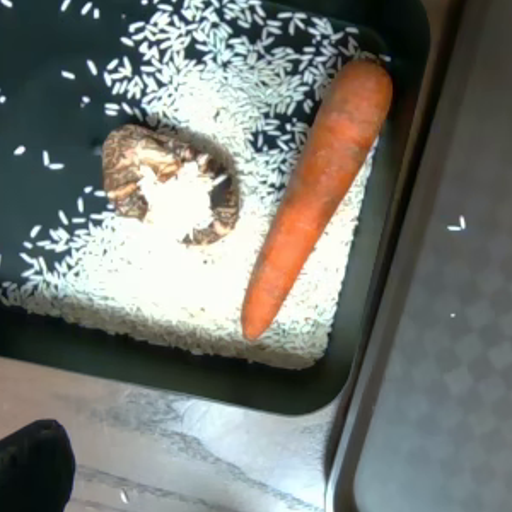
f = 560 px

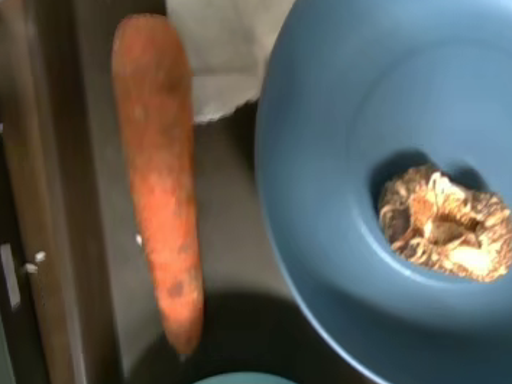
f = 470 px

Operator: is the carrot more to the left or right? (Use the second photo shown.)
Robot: left
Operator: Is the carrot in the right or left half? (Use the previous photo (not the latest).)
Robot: right
